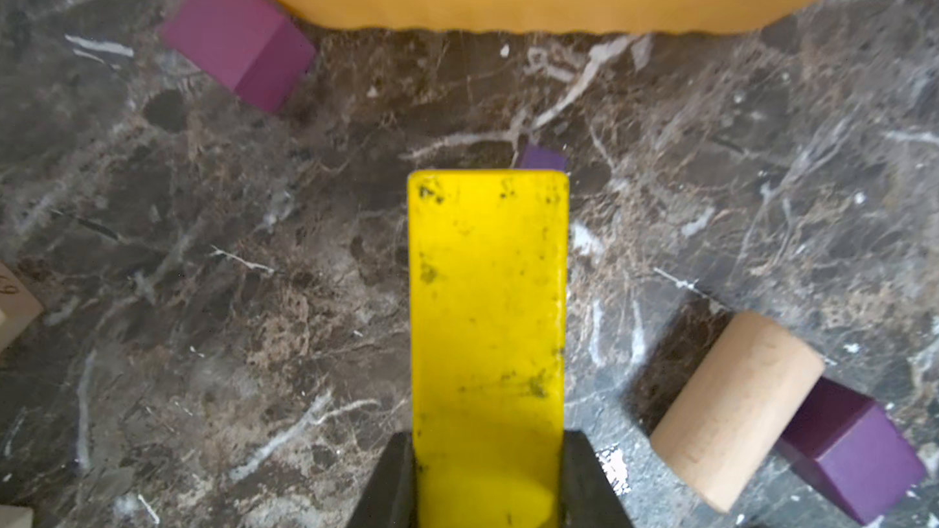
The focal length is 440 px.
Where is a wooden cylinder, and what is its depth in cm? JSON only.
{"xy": [718, 431], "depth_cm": 14.6}
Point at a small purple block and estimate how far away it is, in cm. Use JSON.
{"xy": [230, 29], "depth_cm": 14.1}
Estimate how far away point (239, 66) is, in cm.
14.1
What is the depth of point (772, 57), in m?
0.178
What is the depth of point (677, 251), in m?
0.175
